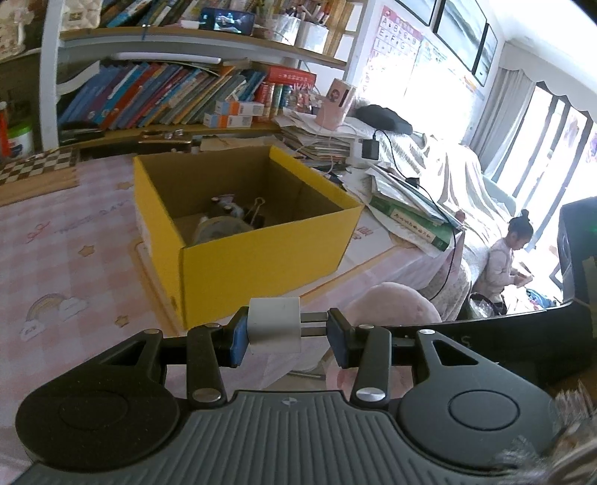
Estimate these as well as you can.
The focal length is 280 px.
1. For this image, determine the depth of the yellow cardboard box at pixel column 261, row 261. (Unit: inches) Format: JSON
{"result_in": 11.0}
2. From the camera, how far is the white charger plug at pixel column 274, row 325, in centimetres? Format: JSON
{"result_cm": 12.5}
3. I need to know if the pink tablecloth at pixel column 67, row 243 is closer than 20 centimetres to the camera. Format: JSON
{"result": false}
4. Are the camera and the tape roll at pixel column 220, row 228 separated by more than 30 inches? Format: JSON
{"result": false}
